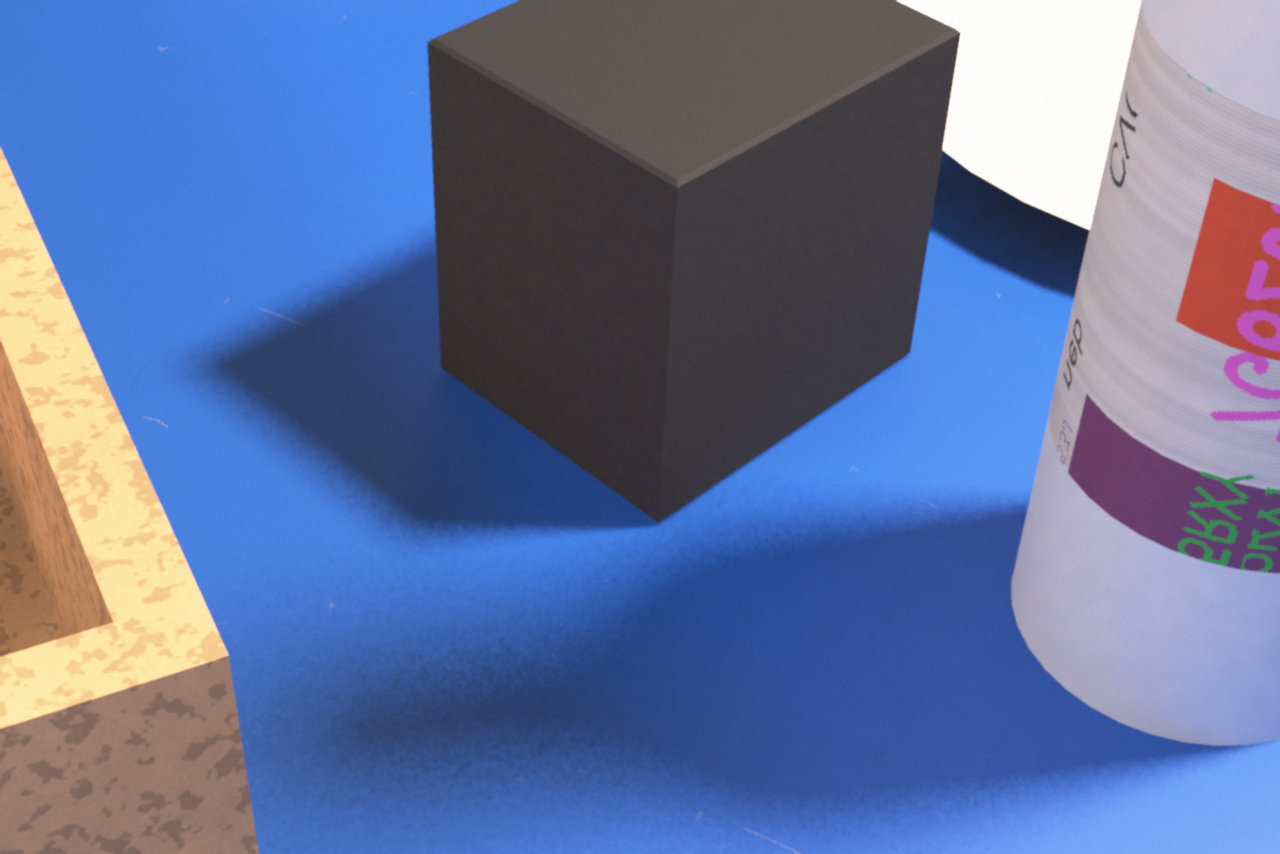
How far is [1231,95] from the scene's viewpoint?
0.253 meters

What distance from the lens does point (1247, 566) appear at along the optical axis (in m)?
0.295

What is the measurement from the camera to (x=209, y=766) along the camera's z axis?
0.240 m

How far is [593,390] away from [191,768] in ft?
0.430

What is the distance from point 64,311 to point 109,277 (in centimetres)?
13.4

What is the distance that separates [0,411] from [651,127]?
11.4 cm

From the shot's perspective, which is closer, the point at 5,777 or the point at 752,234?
the point at 5,777

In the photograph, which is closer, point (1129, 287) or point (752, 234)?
point (1129, 287)

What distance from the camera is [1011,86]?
1.531 feet

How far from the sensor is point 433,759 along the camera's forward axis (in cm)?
31.4

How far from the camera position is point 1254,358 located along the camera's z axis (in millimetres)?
272

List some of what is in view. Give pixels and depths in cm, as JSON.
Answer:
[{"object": "box", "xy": [682, 220], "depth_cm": 31.4}]

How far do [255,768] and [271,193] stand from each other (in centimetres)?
16.1

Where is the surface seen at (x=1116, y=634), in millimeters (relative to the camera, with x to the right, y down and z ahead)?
(76, 33, 315)

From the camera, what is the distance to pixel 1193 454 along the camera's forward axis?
28.6cm

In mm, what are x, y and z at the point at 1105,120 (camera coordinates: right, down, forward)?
(108, -71, 458)

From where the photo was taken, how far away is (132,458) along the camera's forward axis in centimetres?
25.5

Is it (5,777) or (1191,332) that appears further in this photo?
(1191,332)
